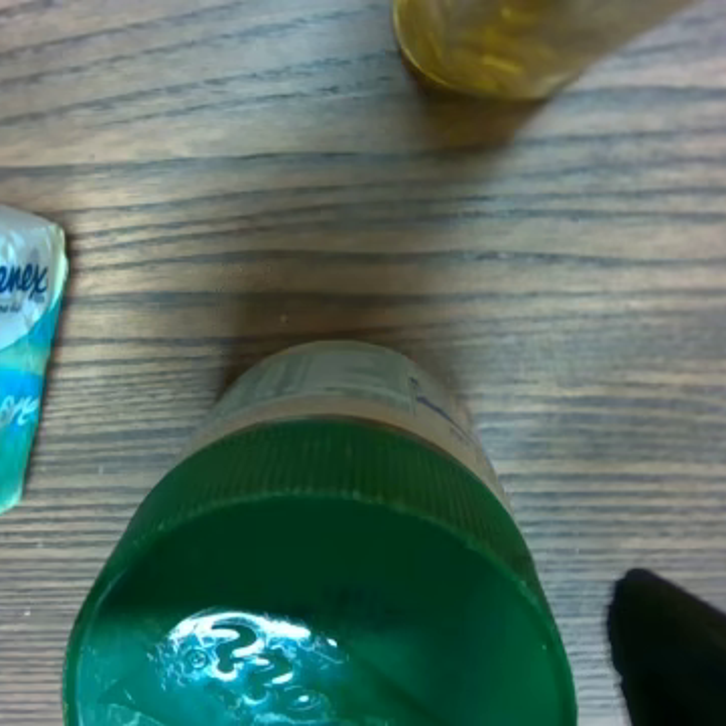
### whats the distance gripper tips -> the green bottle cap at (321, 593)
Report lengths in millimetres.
20 mm

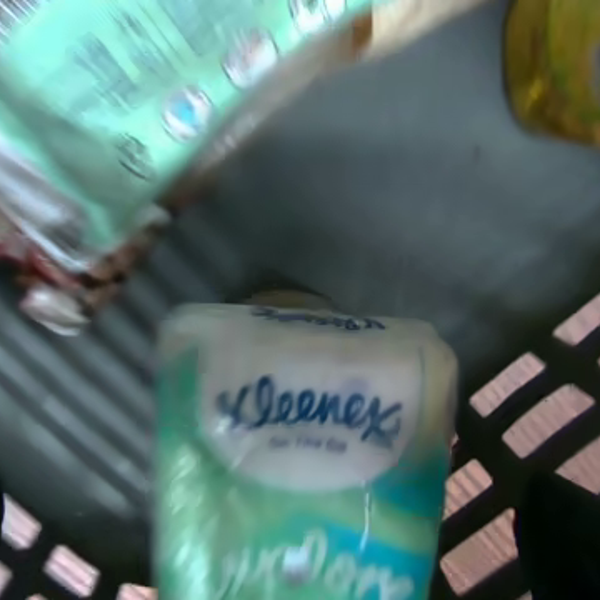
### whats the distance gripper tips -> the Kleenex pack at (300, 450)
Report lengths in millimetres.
14 mm

